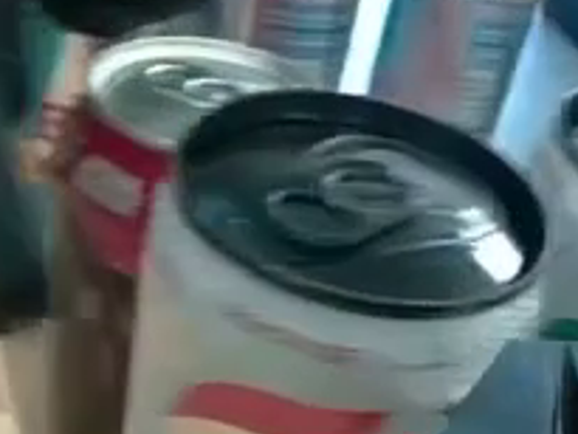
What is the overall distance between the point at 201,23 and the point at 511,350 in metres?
0.172

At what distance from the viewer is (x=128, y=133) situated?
0.198 meters

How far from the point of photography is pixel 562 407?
0.293ft

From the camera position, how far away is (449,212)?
0.131 meters

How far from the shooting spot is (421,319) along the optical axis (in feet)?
0.367

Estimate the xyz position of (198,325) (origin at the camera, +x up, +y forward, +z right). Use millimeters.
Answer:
(-14, 121, -11)

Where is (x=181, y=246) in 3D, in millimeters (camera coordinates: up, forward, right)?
(-4, 123, -13)

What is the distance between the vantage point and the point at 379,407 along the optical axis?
11.6 cm

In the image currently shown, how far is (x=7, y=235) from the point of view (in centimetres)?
13.0

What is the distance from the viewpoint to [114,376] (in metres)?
0.224

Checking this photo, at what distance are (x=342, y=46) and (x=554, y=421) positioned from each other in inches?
9.11

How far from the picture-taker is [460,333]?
114 mm

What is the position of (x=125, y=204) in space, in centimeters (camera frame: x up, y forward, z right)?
(0.3, 19.9, -3.2)

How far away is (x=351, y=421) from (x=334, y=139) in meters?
0.046

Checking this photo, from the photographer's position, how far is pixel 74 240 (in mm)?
212
